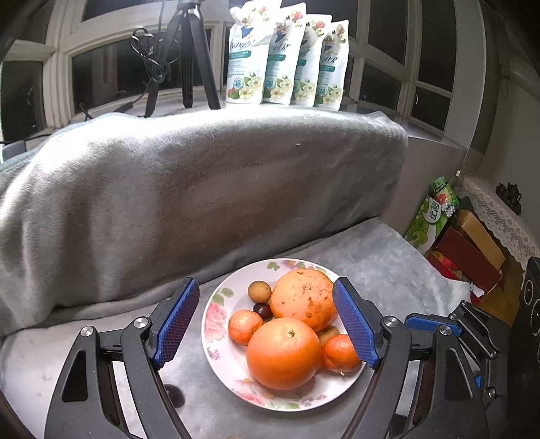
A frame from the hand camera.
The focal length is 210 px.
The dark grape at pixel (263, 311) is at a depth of 21.0 cm.
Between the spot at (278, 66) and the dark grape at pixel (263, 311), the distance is 40.1 cm.
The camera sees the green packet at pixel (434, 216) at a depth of 53.1 cm.
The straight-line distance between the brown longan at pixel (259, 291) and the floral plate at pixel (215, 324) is 5.9 cm.
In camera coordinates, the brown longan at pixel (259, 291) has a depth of 21.6 cm.
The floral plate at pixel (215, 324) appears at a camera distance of 19.1 cm.
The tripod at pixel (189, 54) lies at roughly 19.6 cm from the camera.
